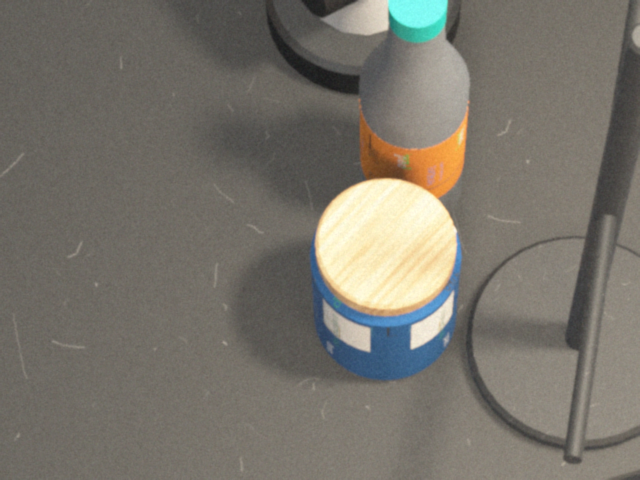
- At what distance from the camera does the jar at <385, 279> appear? Tell me briefly.
- Roughly 4.3 feet from the viewpoint.
- Estimate the camera's range to point <495, 279>. Tell me briefly.
- Maybe 4.6 feet.
- Report the depth value at the bottle at <415, 103>. Answer in a sentence.
- It's 4.2 feet away.
- distance point <165, 438> and point <599, 68>
Tell me briefly.
- Around 1.1 feet.
- Which is the far one, point <610, 179> or point <600, 466>? Tell me briefly.
- Farther: point <600, 466>
- What's the length of the vector from the bottle at <415, 103> to the jar at <385, 279>? Tell me briefly.
- 0.3 feet
- Can you tell if point <562, 299> is more than 2 feet away from the camera?
- Yes
